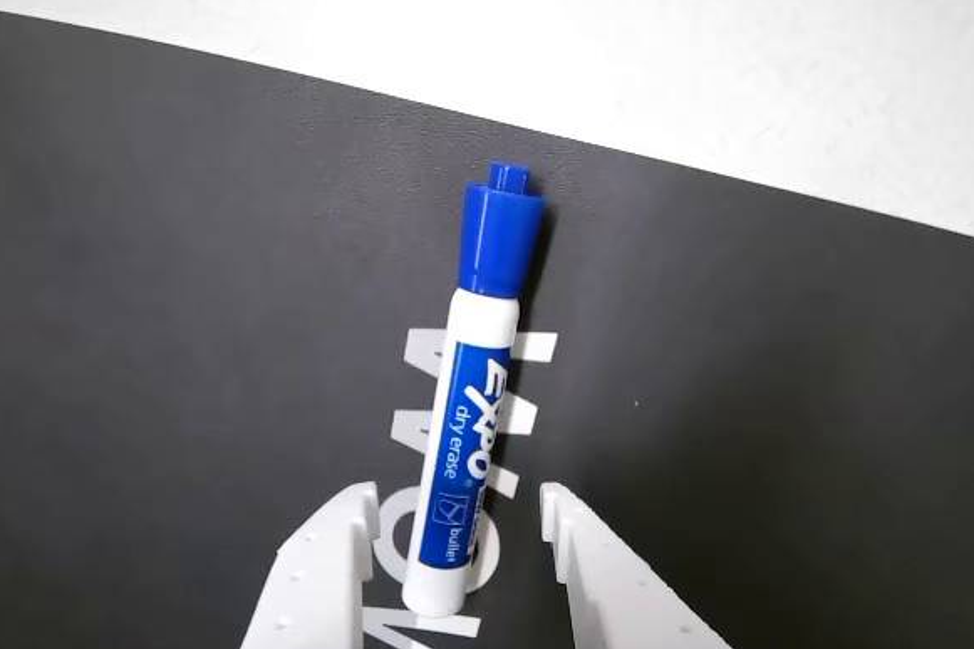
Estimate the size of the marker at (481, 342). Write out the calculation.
Real size: about 12.5 cm
Edges: (438, 616), (509, 165)
Size in pixels = sqrt((509 - 438)^2 + (616 - 165)^2) = 457 px
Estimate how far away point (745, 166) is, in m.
0.139
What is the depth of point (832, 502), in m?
0.160
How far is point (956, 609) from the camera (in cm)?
16.4
